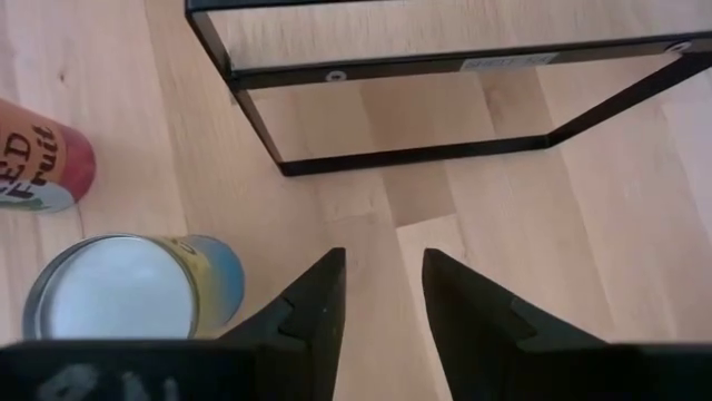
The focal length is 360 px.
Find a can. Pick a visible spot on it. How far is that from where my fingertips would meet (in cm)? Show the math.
Where the fingertips would meet: pixel (390, 262), depth ≈ 10.9 cm
Can: pixel (129, 285), depth ≈ 15.0 cm
Forward = object depth − fingertip depth = 15.0 − 10.9 = 4.1 cm
Right of the fingertips ≈ -10.6 cm
Down from the fingertips ≈ 1.7 cm
Distance = √(forward² + right² + down²) = √(4.1² + (-10.6)² + 1.7²) = 11.5 cm
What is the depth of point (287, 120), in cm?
26.4
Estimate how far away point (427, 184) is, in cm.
26.7
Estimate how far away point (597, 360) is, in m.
0.04
